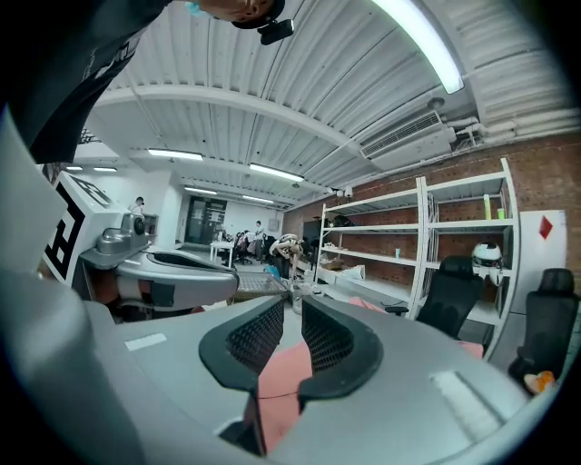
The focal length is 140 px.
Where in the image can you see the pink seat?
[280,372]

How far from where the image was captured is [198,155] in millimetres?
2098

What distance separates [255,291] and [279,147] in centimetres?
256.3

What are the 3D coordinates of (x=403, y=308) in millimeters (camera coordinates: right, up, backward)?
(957, -680, -897)

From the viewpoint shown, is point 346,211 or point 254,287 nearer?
point 254,287

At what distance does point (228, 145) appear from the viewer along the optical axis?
2.444 meters

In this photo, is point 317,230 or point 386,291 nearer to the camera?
point 386,291

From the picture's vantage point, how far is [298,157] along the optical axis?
2.771m

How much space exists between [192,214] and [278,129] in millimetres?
5270

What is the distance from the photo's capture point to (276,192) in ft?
17.096

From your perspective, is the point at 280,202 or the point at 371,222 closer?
the point at 371,222

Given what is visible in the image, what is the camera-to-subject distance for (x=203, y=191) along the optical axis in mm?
4446

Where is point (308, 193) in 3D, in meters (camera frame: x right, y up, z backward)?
(0.577, 1.349, -5.038)

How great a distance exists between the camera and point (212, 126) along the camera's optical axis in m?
1.867

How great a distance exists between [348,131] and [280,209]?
4.560 metres

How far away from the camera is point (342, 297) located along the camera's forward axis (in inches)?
90.61

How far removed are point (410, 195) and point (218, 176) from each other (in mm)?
5017

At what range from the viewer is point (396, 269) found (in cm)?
191.7
